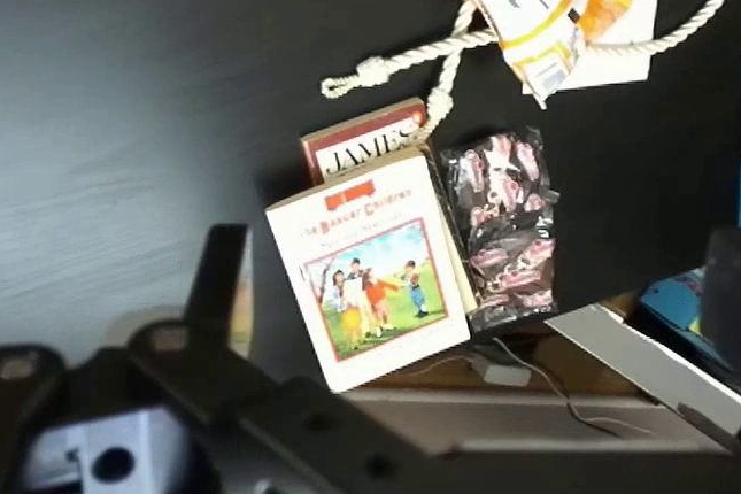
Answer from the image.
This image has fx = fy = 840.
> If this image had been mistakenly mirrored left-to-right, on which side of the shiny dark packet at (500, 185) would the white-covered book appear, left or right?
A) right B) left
A) right
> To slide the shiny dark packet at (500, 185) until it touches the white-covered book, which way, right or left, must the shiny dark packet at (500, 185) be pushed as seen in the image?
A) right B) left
B) left
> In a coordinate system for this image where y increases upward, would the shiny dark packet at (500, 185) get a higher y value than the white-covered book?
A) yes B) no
A) yes
